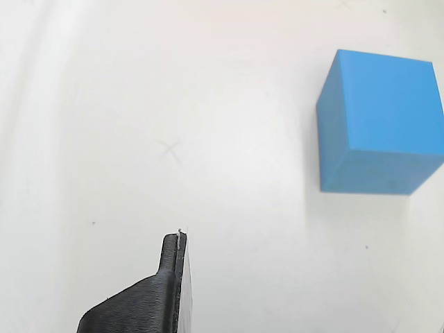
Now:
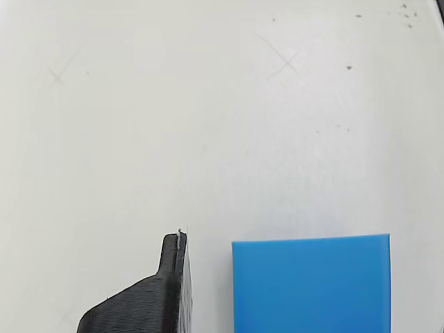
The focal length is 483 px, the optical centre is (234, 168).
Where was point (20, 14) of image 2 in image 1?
out of view
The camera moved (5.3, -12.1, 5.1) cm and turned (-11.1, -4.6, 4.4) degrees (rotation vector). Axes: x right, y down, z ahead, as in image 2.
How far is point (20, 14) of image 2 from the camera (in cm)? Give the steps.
Match in image 1: out of view, so can't triangulate
Estimated depth ≈ 22.0 cm
